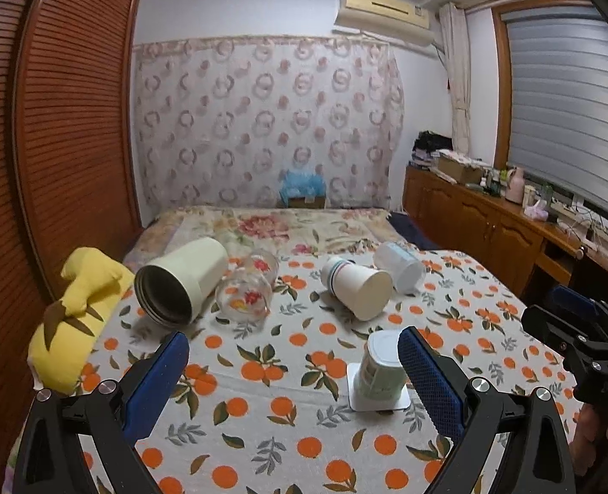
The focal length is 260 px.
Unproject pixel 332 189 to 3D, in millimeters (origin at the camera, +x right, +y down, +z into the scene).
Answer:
(250, -513, 2278)

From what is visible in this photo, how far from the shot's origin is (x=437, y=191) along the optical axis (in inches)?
73.54

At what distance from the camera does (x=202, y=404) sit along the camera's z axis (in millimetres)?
205

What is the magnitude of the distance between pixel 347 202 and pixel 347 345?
213.3cm

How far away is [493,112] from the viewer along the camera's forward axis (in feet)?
4.919

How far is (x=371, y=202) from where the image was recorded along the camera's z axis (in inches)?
92.66

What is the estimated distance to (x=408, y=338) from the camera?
0.100 m

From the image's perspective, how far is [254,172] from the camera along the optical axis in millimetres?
2132

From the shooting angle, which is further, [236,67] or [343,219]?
[236,67]

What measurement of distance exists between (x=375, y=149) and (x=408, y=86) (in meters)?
0.744

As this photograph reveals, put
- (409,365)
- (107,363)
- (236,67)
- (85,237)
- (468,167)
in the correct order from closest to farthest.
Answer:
1. (409,365)
2. (107,363)
3. (85,237)
4. (468,167)
5. (236,67)

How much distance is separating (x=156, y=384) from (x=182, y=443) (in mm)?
163

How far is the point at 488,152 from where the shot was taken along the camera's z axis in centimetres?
166.7

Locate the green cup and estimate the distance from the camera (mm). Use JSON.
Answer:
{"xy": [380, 371], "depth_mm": 196}

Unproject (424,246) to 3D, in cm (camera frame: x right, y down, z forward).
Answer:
(59.7, -0.6, 119.8)

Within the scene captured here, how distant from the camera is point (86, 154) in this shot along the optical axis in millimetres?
699

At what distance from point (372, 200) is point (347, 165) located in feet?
1.356
